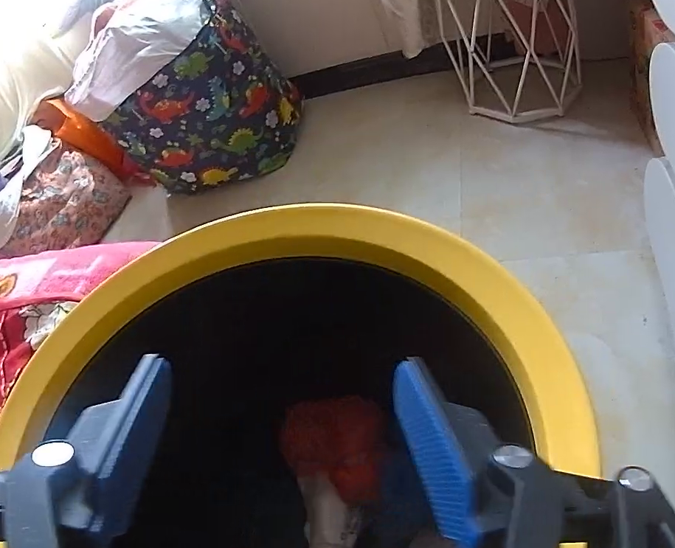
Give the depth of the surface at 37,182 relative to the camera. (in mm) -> The camera sees the surface at 37,182 at a depth of 1203 mm.
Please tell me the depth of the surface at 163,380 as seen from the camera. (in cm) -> The estimated depth of the surface at 163,380 from the camera is 10.7 cm.
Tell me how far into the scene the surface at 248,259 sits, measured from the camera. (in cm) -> The distance from the camera to the surface at 248,259 is 24.0 cm.
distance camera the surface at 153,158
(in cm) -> In this image, the depth of the surface at 153,158 is roughly 118.5 cm.
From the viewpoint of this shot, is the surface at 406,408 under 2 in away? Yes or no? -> no
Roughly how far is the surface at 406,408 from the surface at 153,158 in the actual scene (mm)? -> Taking depth into account, the surface at 406,408 and the surface at 153,158 are 1256 mm apart.
